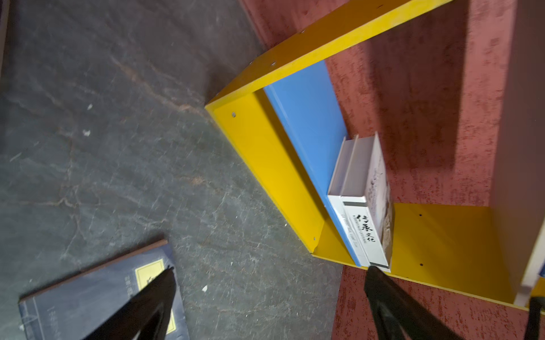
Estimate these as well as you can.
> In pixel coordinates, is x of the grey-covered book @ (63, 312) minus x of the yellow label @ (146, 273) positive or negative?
negative
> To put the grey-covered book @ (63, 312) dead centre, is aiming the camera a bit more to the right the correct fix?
no
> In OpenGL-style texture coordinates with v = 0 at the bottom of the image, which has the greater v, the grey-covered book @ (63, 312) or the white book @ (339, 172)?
the white book
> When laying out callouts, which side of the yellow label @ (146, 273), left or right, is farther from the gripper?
left
